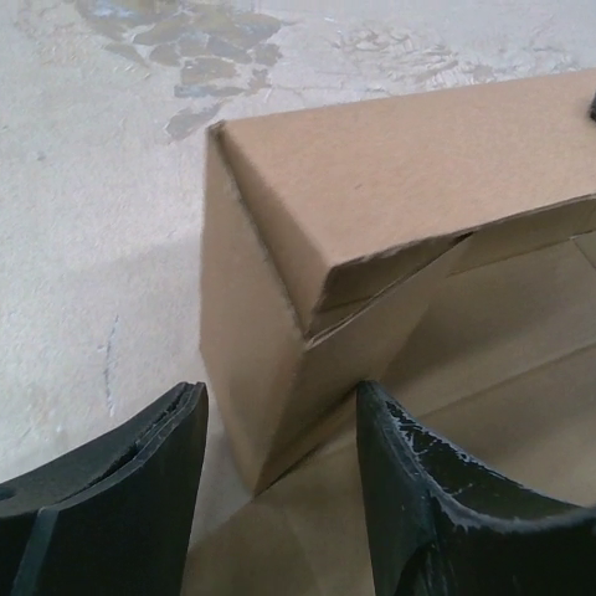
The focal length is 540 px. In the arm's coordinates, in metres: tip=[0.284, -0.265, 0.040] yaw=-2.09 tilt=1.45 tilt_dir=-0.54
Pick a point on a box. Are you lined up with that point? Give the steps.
Box: at (352, 255)
Spot straight below the gripper: (279, 393)
Error right in the picture ≈ 0.002 m
Error up in the picture ≈ -0.009 m (as if seen from straight overhead; perspective puts the point's pixel above the landing spot)
Picture right, in the arm's axes = (cos(yaw), sin(yaw)) = (cos(-2.09), sin(-2.09)) = (-0.496, -0.868)
Picture up, in the arm's axes = (-sin(yaw), cos(yaw)) = (0.868, -0.496)
Move = error right · picture right + error up · picture up = 0.002 · (-0.496, -0.868) + (-0.009) · (0.868, -0.496) = (-0.009, 0.003) m
New position = tip + move = (0.284, -0.265) + (-0.009, 0.003) = (0.275, -0.262) m
Distance to move = √((-0.009)² + 0.003²) = 0.009 m
Lined up (within 0.02 m)? 0.009 < 0.02, so yes
